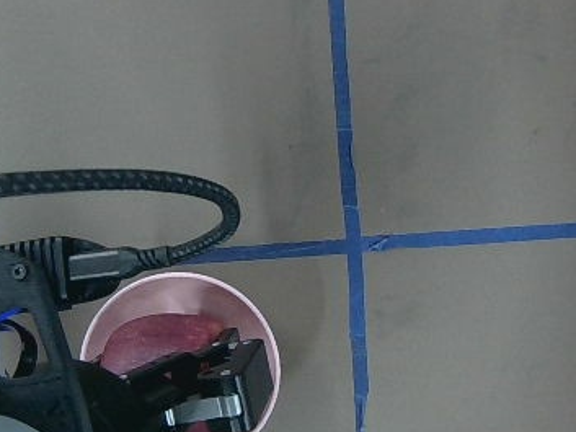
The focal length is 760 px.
Operator: What depth does the camera see pixel (382, 279) at? Measure in millimeters.
Robot: 499 mm.
Operator: Measure how far pixel (263, 240) and pixel (454, 87) are from each other. Measure in millimeters.
Robot: 160 mm.
Operator: Checking: how far is pixel (454, 87) from my camera right now? Measure in millimeters.
Robot: 488 mm.
Operator: Distance, pixel (283, 118) to pixel (505, 93)? Measure in millimeters.
Robot: 145 mm.
